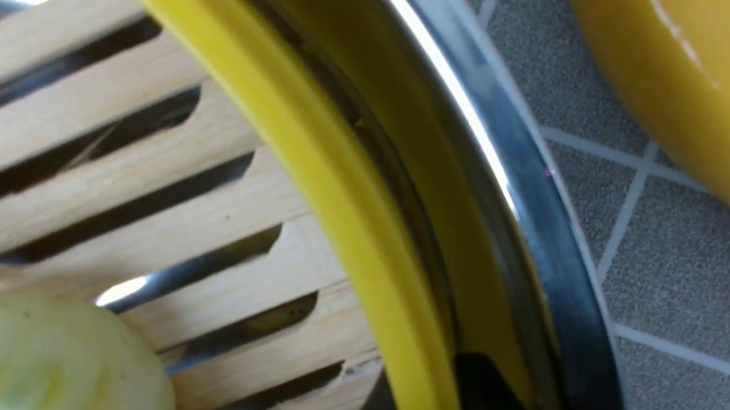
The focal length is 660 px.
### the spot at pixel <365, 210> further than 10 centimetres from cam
No.

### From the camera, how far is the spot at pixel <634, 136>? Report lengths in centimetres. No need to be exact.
15 centimetres.

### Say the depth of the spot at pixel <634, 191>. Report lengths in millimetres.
149 millimetres.

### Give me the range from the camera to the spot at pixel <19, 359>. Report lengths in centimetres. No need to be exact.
11 centimetres.

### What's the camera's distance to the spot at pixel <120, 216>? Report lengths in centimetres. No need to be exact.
12 centimetres.

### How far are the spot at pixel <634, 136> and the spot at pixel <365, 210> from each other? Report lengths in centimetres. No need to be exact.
9 centimetres.

